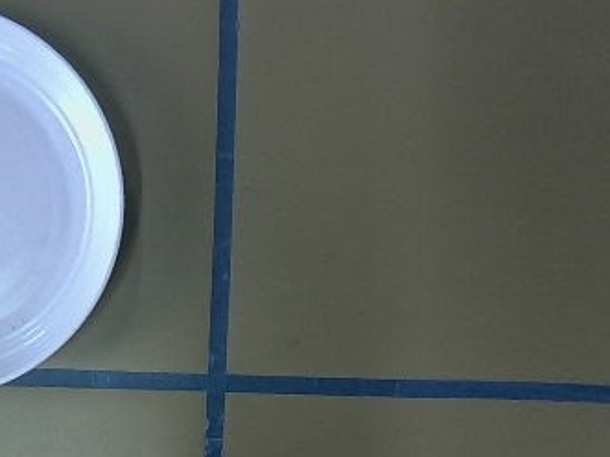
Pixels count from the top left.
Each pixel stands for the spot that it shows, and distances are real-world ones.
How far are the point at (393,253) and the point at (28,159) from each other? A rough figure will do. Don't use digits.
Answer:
Twenty centimetres
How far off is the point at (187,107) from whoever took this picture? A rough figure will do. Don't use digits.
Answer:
Forty-six centimetres
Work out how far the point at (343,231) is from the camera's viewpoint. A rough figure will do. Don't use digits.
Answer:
Forty-seven centimetres
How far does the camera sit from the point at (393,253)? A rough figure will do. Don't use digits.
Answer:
Forty-seven centimetres
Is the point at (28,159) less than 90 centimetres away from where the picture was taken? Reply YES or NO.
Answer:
YES
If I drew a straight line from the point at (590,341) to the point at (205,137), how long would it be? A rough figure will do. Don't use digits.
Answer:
Twenty-four centimetres
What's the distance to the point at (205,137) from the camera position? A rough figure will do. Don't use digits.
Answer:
Forty-six centimetres
